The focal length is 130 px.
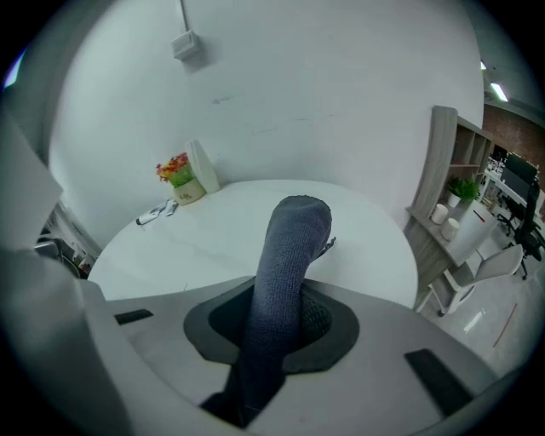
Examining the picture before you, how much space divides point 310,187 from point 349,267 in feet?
0.829

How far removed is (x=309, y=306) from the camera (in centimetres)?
7.1

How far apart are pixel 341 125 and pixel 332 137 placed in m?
0.058

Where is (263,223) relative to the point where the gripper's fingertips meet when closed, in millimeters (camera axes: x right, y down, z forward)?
(-16, -36, 172)

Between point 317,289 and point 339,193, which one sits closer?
point 317,289

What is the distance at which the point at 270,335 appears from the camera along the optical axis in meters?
0.066

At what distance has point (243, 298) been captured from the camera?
0.075 metres

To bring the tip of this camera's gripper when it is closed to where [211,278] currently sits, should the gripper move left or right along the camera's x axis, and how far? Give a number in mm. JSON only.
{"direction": "left", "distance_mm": 99}

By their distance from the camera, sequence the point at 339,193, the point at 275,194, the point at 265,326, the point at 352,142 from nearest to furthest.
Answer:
the point at 265,326 → the point at 339,193 → the point at 275,194 → the point at 352,142

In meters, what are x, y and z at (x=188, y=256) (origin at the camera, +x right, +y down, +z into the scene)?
(-0.185, 0.089, 0.243)

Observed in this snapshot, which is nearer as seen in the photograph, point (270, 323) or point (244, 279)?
point (270, 323)

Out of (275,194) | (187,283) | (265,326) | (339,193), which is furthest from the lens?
(275,194)

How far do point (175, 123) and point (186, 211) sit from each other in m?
0.364

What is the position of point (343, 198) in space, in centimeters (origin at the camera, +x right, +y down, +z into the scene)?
(16.7, -4.1, 28.9)

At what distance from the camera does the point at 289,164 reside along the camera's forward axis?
48.9 cm

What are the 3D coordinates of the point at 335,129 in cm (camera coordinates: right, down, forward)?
(22.4, -31.7, 39.9)

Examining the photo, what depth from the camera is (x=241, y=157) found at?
0.473 m

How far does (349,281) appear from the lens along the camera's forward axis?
0.147 metres

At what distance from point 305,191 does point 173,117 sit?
58.2 centimetres

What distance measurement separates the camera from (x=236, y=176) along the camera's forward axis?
51.9cm

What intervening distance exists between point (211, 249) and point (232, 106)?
0.465 m

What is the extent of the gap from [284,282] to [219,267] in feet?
0.563

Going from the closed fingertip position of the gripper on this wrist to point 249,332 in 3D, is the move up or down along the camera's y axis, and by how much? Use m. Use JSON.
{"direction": "down", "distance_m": 0.027}

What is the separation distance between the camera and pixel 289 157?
0.472 m

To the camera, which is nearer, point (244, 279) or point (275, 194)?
point (244, 279)

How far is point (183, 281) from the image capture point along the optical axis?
0.640ft

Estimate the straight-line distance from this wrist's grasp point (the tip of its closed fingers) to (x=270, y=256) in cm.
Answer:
2.9
